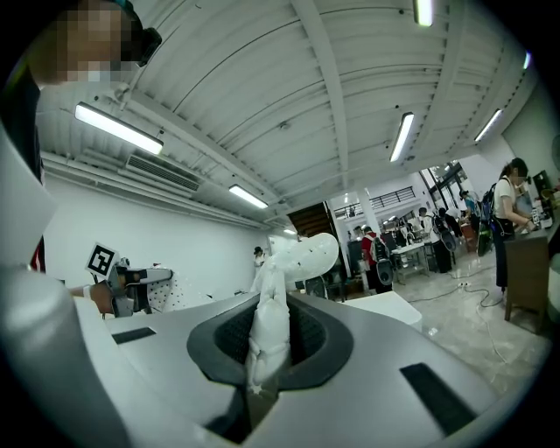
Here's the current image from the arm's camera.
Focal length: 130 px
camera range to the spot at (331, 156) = 90.4 inches
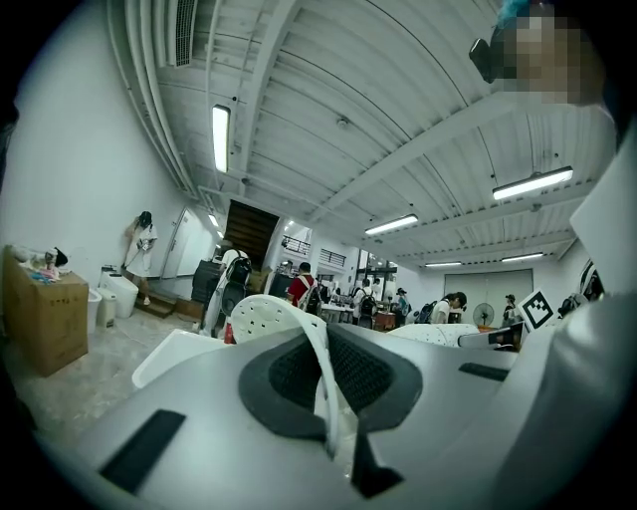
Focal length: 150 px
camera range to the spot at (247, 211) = 136.8 inches
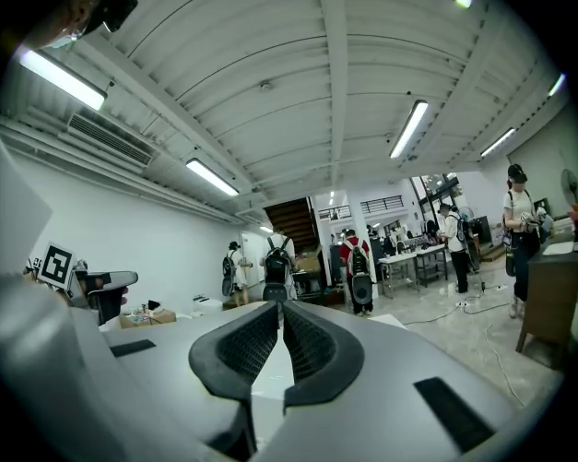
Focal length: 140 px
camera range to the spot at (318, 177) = 120.3 inches
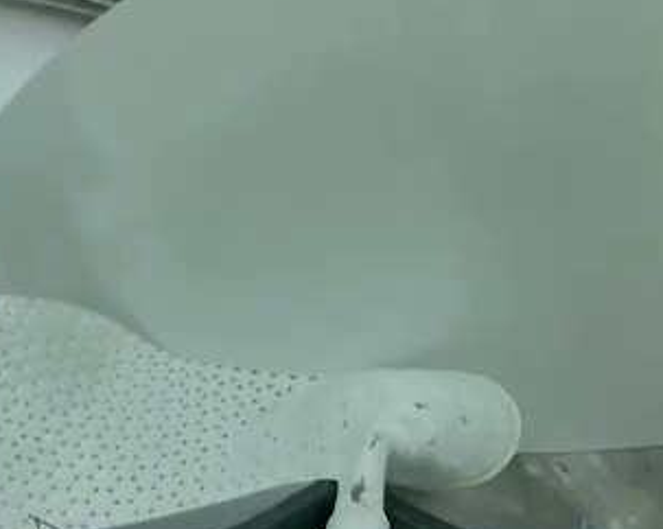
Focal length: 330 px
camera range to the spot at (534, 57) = 8.3 inches
